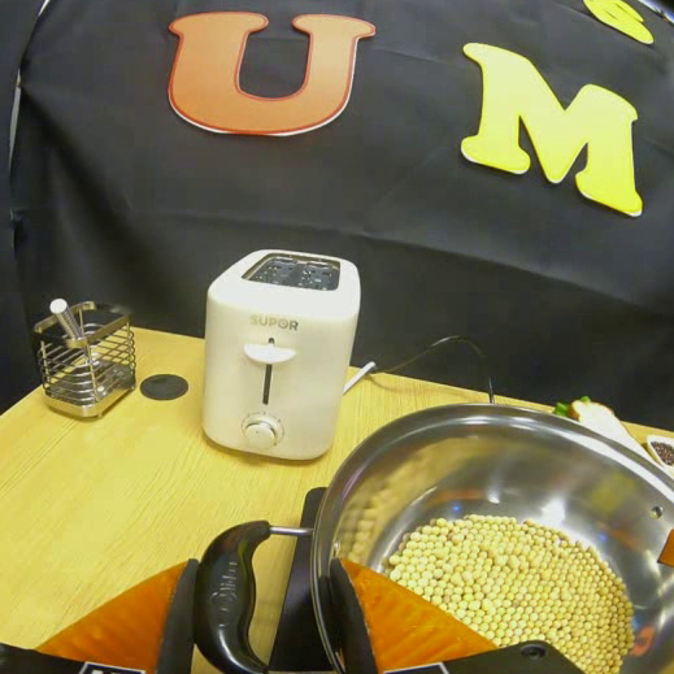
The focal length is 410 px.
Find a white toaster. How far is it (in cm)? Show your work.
Position in the image: (283, 299)
Edges: (206, 344), (348, 362)
Span in the image = √((348 - 206)² + (362 - 344)²) = 143 px
Physical span ≈ 11.4 cm
Depth = focal length · physical span / span in the image = 410 · 11.4 / 143 = 32.7 cm
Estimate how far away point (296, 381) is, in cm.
32.5
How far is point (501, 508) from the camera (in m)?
0.249
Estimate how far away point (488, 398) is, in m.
0.564
